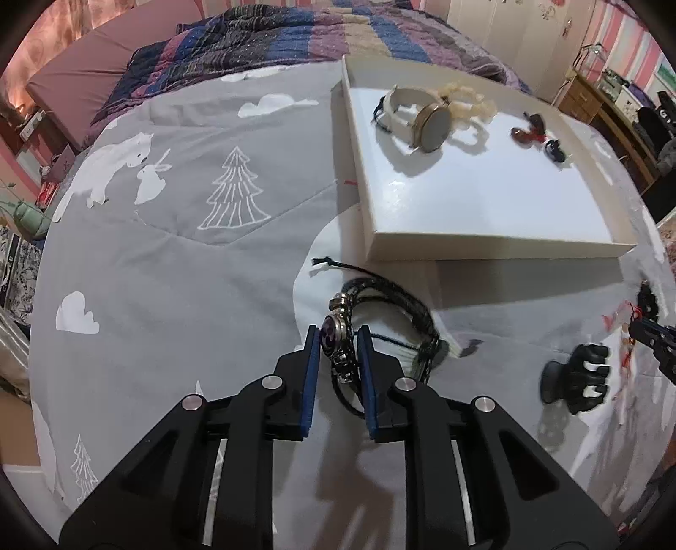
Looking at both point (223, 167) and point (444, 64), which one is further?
point (444, 64)

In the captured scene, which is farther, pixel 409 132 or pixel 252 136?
pixel 252 136

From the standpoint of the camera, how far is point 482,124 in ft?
0.745

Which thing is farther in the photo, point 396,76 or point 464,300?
point 396,76

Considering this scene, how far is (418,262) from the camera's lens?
157mm

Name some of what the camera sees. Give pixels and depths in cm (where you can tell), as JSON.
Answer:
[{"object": "shallow white cardboard box", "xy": [499, 242], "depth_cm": 13.4}, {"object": "cream beaded bracelet", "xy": [469, 103]}, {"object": "white strap", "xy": [427, 118], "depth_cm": 16.4}, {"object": "round dark bead charm", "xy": [333, 336], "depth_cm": 11.5}]

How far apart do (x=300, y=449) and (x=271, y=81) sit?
0.347 meters

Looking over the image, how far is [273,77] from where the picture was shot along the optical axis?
0.246 meters

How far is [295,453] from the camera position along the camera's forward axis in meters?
0.112

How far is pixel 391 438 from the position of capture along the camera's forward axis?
0.205 ft

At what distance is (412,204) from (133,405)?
23.4 cm

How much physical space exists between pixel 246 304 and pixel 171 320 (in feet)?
0.172

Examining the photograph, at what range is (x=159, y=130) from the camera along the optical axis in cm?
21.1

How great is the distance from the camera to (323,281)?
0.151 m

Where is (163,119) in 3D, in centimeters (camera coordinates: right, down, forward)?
(-20.6, -17.7, 21.9)

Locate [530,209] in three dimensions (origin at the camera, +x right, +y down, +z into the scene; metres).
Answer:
(0.173, -0.054, 0.183)

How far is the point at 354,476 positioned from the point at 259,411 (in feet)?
0.302

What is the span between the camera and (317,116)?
211 millimetres
